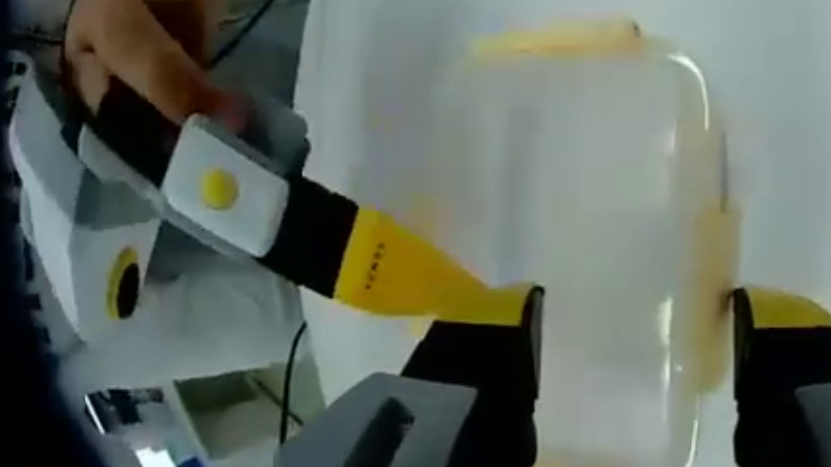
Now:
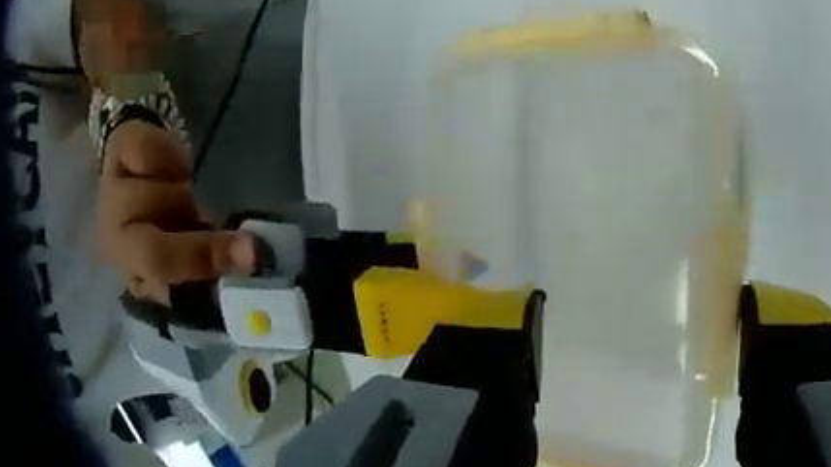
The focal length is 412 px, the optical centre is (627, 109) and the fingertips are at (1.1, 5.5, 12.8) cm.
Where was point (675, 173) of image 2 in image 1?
[661, 177]
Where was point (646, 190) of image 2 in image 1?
[637, 191]
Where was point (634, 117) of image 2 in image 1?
[625, 119]
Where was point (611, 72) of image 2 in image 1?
[603, 77]
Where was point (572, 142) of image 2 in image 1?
[566, 142]
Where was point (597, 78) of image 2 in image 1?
[590, 82]
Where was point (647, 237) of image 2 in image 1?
[638, 237]
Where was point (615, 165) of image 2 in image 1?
[607, 166]
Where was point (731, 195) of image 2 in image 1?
[716, 200]
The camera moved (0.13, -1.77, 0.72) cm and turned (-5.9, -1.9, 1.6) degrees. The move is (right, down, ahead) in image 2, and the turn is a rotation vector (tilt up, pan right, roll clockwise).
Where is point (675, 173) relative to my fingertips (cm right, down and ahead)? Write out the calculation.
Match in image 1: (661, 177)
Lens distortion: small
With the camera's turn undone = (661, 177) rotated by (5.9, 1.9, -1.6) degrees = (676, 133)
Parallax in y = 133 - 173 = -40 px
Pixels from centre = 133 - 109 = 24 px
Depth = (focal length * move down - pixels from centre * move ahead) / parallax = (412 * (-1.77) - 24 * 0.72) / (-40) = (-729.24 - 17.28) / (-40) = -746.52 / (-40) = 18.7 cm
Right of the camera = (x - centre x) * depth / focal length = (675 - 627) * 18.7 / 412 = 2.2 cm
Down from the camera = (y - centre y) * depth / focal length = (173 - 109) * 18.7 / 412 = 2.9 cm
From the fingertips = (right, down, depth) - fingertips = (2.2, 2.9, 18.7) - (1.1, 5.5, 12.8) = (1.1, -2.6, 5.9) cm
Between the fingers? no
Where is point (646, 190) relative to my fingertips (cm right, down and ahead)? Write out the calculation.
Match in image 1: (637, 191)
Lens distortion: small
With the camera's turn undone = (637, 191) rotated by (5.9, 1.9, -1.6) degrees = (652, 147)
Parallax in y = 147 - 190 = -43 px
Pixels from centre = 147 - 109 = 38 px
Depth = (focal length * move down - pixels from centre * move ahead) / parallax = (412 * (-1.77) - 38 * 0.72) / (-43) = (-729.24 - 27.36) / (-43) = -756.6 / (-43) = 17.6 cm
Right of the camera = (x - centre x) * depth / focal length = (646 - 627) * 17.6 / 412 = 0.8 cm
Down from the camera = (y - centre y) * depth / focal length = (190 - 109) * 17.6 / 412 = 3.5 cm
From the fingertips = (right, down, depth) - fingertips = (0.8, 3.5, 17.6) - (1.1, 5.5, 12.8) = (-0.3, -2.0, 4.8) cm
Between the fingers? no
